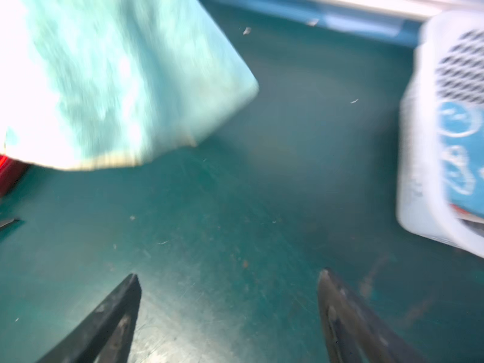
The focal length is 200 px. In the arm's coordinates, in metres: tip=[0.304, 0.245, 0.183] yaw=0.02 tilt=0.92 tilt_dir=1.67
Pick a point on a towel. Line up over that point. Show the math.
Towel: pixel (117, 81)
Where the gripper would land: (231, 277)
Gap right in the picture: about -0.070 m
Gap up in the picture: about 0.116 m
Picture right, in the arm's axes = (cos(yaw), sin(yaw)) = (cos(0.02), sin(0.02)) = (1.000, 0.020)
Picture up, in the arm's axes = (-sin(yaw), cos(yaw)) = (-0.020, 1.000)
Move = gap right * picture right + gap up * picture up = -0.070 * (1.000, 0.020) + 0.116 * (-0.020, 1.000) = (-0.072, 0.115) m
Goal = tip + move = (0.304, 0.245) + (-0.072, 0.115) = (0.232, 0.360) m
Distance to move = sqrt((-0.072)^2 + 0.115^2) = 0.136 m
Lined up already (within 0.02 m)? 0.136 >= 0.02, so no
